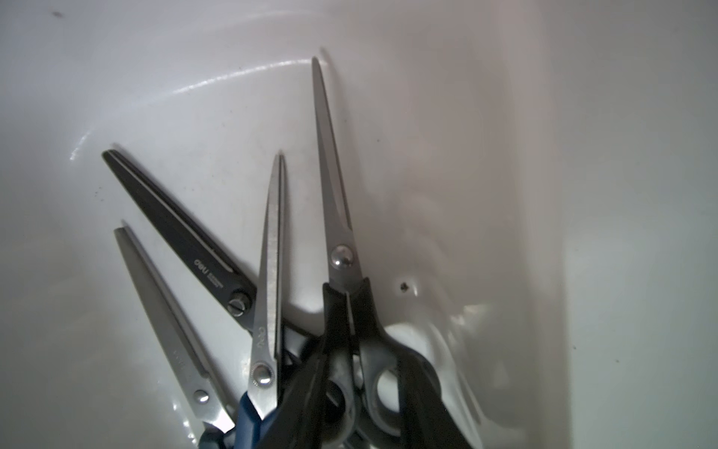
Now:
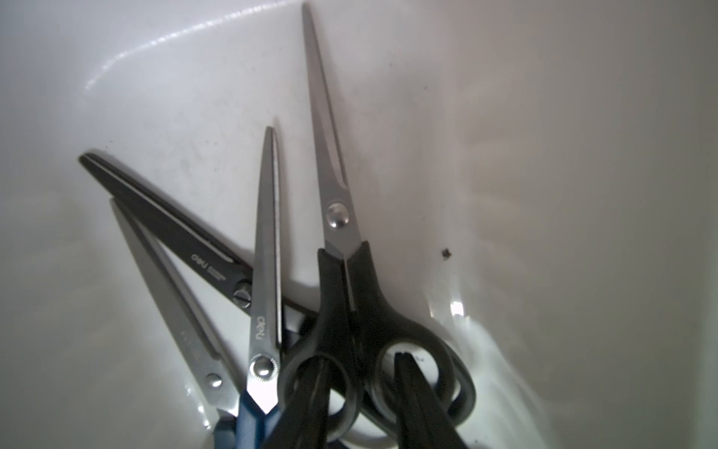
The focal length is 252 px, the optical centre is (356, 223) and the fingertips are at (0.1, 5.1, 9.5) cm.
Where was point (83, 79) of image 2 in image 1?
[77, 135]
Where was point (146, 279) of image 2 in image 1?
[141, 296]
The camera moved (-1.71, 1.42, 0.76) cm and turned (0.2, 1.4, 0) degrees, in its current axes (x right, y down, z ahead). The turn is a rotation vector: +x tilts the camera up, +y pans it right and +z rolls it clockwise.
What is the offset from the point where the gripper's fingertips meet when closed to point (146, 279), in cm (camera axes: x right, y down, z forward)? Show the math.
In image 1: (141, 296)
Lens distortion: small, but non-square pixels can throw off triangulation
Estimated depth ≈ 10.0 cm
Right of the camera = (x − centre x) × depth / focal length = (146 − 356) × 10.0 / 252 = -8.3 cm
Down from the camera = (y − centre y) × depth / focal length = (279 − 223) × 10.0 / 252 = 2.2 cm
From the fingertips = (right, down, depth) − fingertips = (-8.3, 2.2, 10.0) − (0.1, 5.1, 9.5) = (-8.4, -2.9, 0.5) cm
Between the fingers? no
